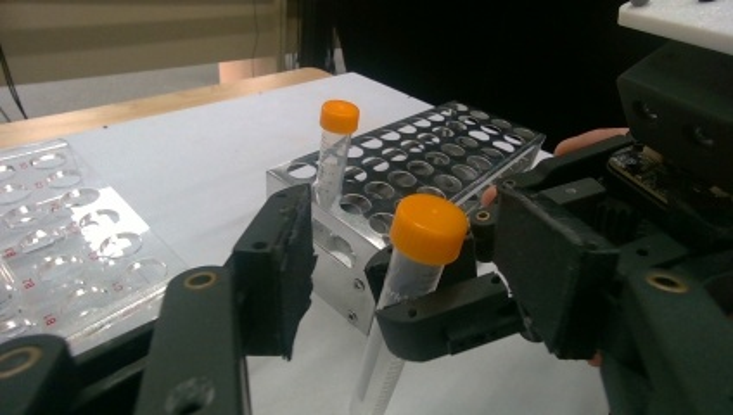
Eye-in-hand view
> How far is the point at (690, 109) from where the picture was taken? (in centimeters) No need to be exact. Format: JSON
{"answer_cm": 11}
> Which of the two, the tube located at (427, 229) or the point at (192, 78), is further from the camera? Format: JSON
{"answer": "point at (192, 78)"}
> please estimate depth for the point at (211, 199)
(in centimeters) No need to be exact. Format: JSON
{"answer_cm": 33}
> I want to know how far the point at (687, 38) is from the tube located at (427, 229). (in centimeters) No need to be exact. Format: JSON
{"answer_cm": 9}
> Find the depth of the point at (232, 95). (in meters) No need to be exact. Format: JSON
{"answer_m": 0.56}
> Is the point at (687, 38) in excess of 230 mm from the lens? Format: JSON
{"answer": false}
